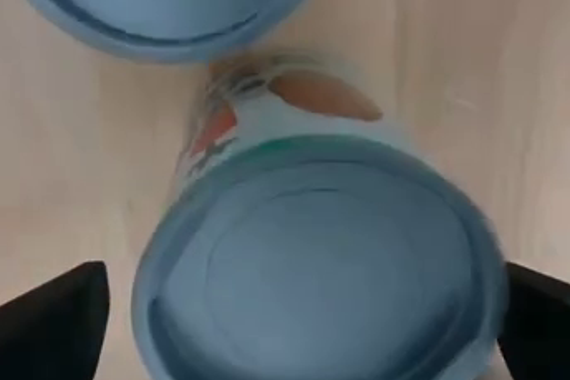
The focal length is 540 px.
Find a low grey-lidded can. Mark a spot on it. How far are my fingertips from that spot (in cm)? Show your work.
Where the fingertips would meet: at (306, 280), depth ≈ 10.9 cm
Low grey-lidded can: at (318, 287), depth ≈ 9.2 cm
Forward = object depth - fingertip depth = 9.2 - 10.9 = -1.7 cm
Right of the fingertips ≈ 0.0 cm
Down from the fingertips ≈ -0.2 cm
Distance = sqrt(forward^2 + right^2 + down^2) = sqrt((-1.7)^2 + 0.0^2 + (-0.2)^2) = 1.7 cm
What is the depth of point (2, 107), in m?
0.160
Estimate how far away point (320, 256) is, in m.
0.089
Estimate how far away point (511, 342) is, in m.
0.098
